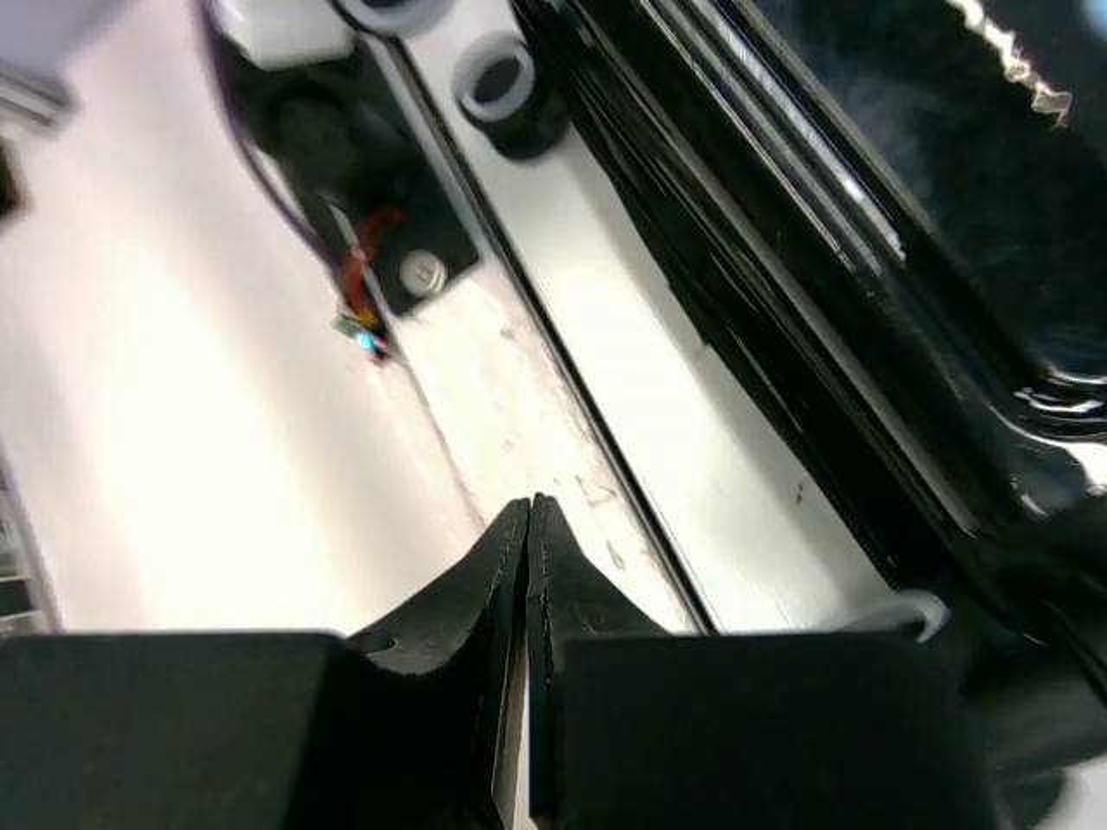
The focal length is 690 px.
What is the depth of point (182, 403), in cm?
50.6
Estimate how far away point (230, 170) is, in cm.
49.8
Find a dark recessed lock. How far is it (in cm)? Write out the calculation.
Pixel: (502, 94)
Edges: (471, 121), (542, 78)
Size in the image = √((542 - 471)² + (121 - 78)²) = 83 px
Actual size ≈ 5.0 cm
Depth = focal length × actual size / size in the image = 690 × 5.0 / 83 = 41.6 cm
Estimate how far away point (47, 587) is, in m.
0.558
